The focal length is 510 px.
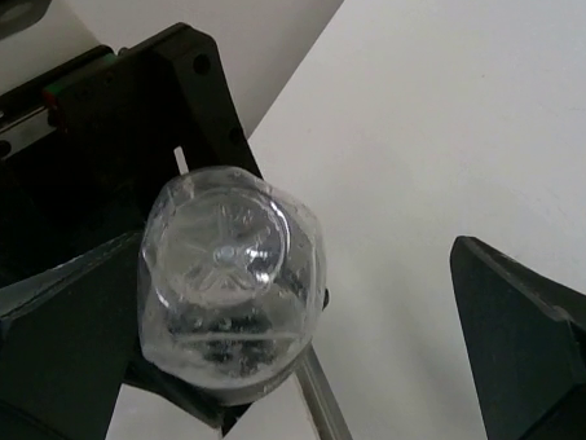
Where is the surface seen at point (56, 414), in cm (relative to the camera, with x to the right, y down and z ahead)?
(-4.6, 3.8, 10.4)

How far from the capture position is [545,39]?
0.398 metres

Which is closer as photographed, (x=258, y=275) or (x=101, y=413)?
(x=101, y=413)

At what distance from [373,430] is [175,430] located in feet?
1.088

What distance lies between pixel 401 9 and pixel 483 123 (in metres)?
0.218

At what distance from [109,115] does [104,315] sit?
9.8 cm

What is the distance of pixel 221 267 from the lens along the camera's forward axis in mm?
148

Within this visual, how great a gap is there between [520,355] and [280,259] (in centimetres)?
7.0

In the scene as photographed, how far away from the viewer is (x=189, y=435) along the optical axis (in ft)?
2.035

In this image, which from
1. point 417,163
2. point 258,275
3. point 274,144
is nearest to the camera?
point 258,275

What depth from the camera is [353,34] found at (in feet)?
2.066

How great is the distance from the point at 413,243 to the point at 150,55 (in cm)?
30.6

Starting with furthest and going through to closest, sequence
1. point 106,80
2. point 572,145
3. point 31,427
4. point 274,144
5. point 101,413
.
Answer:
point 274,144
point 572,145
point 106,80
point 101,413
point 31,427

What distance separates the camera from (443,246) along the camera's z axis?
1.367 feet

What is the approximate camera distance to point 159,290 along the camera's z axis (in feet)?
0.482

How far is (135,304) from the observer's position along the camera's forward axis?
5.63 inches

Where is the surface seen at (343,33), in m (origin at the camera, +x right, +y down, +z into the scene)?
(0.066, -0.245, 0.650)

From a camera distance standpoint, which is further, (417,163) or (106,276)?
(417,163)

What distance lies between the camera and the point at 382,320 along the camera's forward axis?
17.41 inches

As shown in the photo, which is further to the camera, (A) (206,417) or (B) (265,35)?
(B) (265,35)

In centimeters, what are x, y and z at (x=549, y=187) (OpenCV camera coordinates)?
(18.7, -2.4, 35.7)

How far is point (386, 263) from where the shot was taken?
0.461 m

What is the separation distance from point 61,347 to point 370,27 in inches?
22.92
